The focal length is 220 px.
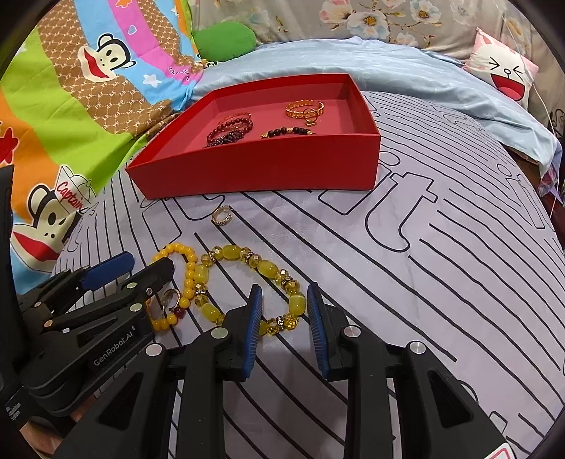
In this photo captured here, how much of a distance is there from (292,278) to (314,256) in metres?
0.021

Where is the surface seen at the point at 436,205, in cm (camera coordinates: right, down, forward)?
(12.6, -2.6, 14.7)

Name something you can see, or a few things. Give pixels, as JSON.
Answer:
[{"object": "faceted yellow bracelet", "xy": [254, 282]}, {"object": "round-bead yellow bracelet", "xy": [177, 275]}]

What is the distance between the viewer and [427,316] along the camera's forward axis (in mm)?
103

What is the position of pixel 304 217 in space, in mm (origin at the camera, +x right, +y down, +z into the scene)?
(15, -15, 162)

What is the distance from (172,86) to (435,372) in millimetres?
719

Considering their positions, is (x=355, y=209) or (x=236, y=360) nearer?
(x=236, y=360)

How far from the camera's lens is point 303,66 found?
0.385 m

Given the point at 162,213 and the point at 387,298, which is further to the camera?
the point at 162,213

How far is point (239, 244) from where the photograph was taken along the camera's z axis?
158 mm

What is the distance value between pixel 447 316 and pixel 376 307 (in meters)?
0.049

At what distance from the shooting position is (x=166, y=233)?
7.09 inches

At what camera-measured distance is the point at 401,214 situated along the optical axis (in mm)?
148

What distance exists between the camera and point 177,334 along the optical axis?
12.3 cm

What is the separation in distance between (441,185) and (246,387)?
8.60 inches

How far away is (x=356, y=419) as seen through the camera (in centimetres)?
4.0

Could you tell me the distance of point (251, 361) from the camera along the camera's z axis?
7.3cm

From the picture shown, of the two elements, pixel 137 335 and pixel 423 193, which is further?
pixel 423 193
